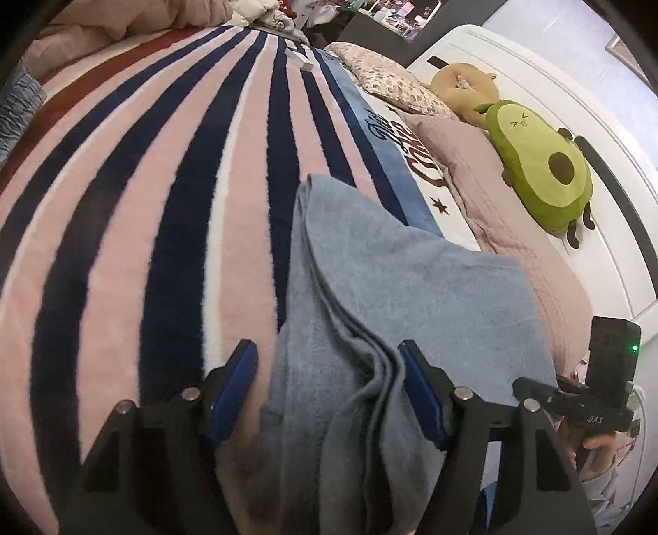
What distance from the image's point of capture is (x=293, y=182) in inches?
8.03

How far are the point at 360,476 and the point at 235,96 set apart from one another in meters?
0.38

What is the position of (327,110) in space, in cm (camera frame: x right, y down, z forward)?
(0.1, -26.7, 34.1)

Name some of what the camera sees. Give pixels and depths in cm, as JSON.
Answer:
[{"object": "striped blanket", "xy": [164, 205], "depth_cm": 13.2}, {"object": "folded grey-blue pants", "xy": [411, 296], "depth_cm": 15.7}, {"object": "pink pillow", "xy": [513, 230], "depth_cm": 32.3}]

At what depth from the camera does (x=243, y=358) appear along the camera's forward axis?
3.74 inches

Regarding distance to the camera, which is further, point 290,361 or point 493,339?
point 493,339

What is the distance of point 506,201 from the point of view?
1.193ft

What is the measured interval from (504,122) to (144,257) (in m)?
0.73

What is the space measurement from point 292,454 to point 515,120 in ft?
2.44

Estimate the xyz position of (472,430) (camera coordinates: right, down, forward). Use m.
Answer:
(0.042, 0.044, 0.054)

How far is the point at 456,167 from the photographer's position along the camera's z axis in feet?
1.32

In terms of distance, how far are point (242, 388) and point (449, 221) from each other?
34.0 centimetres

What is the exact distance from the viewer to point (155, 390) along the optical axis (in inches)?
3.34

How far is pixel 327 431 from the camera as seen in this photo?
0.306 feet

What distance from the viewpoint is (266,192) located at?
18.2 cm

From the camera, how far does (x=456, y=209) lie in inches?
14.26

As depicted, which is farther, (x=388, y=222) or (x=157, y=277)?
(x=388, y=222)

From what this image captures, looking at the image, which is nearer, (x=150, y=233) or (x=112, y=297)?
(x=112, y=297)
